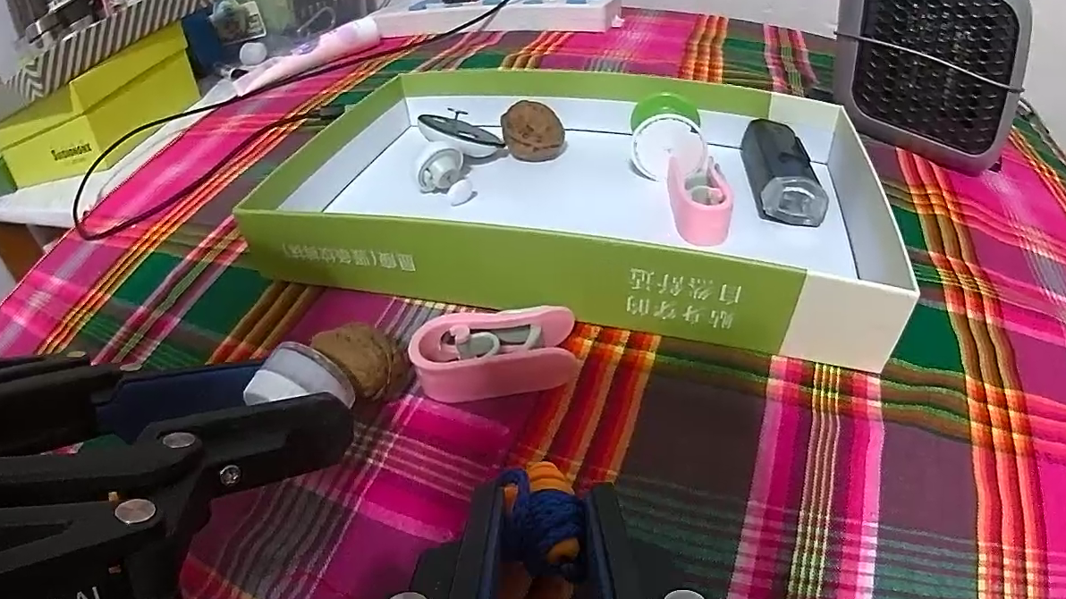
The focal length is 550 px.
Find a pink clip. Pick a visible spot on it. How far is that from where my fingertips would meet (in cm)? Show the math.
Where the fingertips would meet: pixel (542, 512), depth ≈ 12.9 cm
Pink clip: pixel (449, 376), depth ≈ 15.4 cm
Forward = object depth − fingertip depth = 15.4 − 12.9 = 2.5 cm
Right of the fingertips ≈ -2.6 cm
Down from the fingertips ≈ -3.2 cm
Distance = √(forward² + right² + down²) = √(2.5² + (-2.6)² + (-3.2)²) = 4.8 cm
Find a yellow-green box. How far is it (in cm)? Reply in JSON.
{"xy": [156, 70], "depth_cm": 38.4}
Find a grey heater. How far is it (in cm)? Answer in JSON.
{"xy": [931, 62], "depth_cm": 21.0}
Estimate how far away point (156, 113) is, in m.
0.405
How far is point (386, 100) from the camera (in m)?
0.270
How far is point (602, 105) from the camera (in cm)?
25.9
